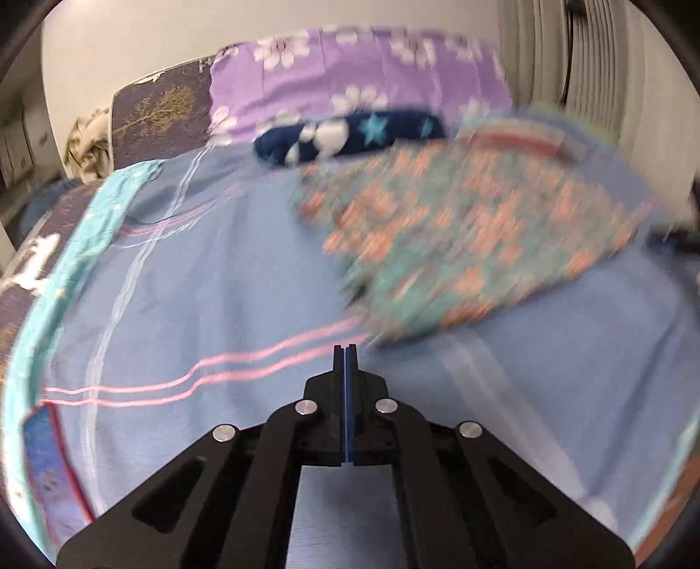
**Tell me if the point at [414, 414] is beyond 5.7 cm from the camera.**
Yes.

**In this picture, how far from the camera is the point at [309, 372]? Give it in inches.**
6.1 in.

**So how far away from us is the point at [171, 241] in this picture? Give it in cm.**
33.4 cm.

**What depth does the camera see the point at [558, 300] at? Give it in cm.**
16.5 cm.

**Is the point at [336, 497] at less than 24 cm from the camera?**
Yes.

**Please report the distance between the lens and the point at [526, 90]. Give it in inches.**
40.3 in.

